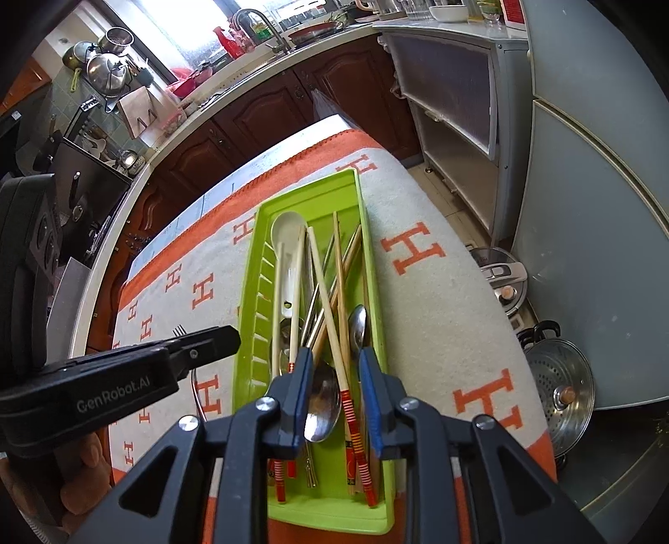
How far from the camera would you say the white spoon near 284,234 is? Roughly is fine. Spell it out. two hundred seventy millimetres
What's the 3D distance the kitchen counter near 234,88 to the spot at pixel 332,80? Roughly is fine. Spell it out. three hundred seventy-two millimetres
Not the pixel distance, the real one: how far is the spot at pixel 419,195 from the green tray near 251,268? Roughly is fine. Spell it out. one hundred ninety-one millimetres
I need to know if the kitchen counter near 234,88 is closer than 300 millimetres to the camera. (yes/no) no
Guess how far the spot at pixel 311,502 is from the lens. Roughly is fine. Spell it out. one hundred forty-eight millimetres
